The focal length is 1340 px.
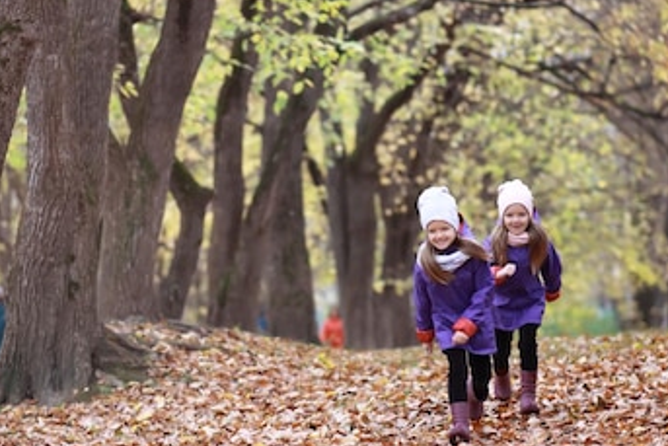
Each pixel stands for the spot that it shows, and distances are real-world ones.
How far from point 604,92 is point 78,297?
13320 millimetres

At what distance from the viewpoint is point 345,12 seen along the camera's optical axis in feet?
64.3

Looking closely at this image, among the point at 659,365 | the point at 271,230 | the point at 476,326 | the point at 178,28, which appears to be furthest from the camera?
the point at 271,230

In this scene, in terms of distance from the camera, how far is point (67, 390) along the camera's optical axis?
42.3 ft

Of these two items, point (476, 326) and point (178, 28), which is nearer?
point (476, 326)

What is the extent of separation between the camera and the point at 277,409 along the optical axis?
11947 millimetres

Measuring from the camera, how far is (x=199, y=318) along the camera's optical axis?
41562 mm

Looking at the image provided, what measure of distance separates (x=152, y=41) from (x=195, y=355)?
31.5 ft

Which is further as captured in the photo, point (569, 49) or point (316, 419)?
point (569, 49)

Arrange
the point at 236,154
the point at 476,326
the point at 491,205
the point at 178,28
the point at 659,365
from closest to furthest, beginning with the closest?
1. the point at 476,326
2. the point at 659,365
3. the point at 178,28
4. the point at 236,154
5. the point at 491,205

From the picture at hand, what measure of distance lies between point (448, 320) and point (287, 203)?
14.0 m

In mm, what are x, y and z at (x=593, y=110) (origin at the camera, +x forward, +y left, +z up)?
(30125, -5857, 2554)

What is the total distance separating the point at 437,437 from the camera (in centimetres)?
1001

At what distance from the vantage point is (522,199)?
35.2 feet

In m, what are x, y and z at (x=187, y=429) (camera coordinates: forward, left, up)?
(11.10, 1.21, -1.71)

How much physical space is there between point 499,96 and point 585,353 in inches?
555

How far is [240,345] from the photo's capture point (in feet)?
52.1

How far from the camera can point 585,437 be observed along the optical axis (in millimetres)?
9376

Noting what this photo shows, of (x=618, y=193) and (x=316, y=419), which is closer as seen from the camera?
(x=316, y=419)

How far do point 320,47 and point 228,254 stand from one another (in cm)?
435

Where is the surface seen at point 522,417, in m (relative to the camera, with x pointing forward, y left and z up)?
(10.46, -1.49, -1.53)

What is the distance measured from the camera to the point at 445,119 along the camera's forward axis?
27421mm

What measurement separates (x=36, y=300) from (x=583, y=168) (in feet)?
66.9
